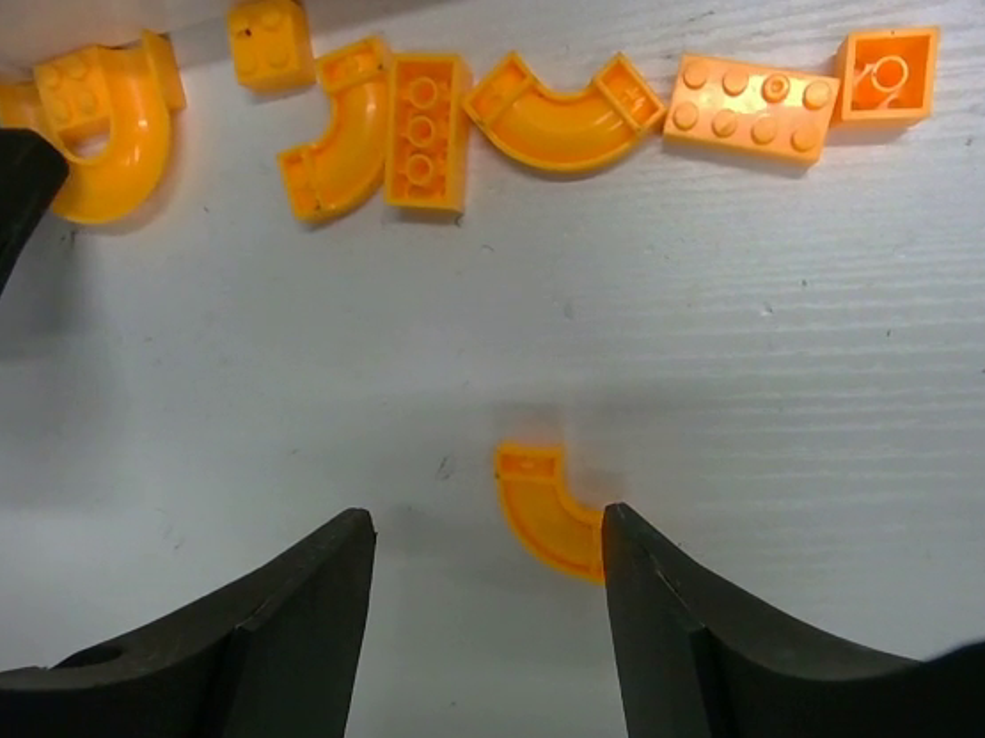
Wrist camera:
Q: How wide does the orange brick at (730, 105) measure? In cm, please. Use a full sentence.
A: Side to side, the width of the orange brick at (730, 105) is about 1.7 centimeters.
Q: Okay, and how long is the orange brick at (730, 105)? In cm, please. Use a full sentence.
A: Measured end to end, the orange brick at (730, 105) is approximately 3.2 centimeters.
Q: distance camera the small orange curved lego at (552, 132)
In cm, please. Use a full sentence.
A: Along the camera's viewing axis, the small orange curved lego at (552, 132) is 15.3 centimeters out.
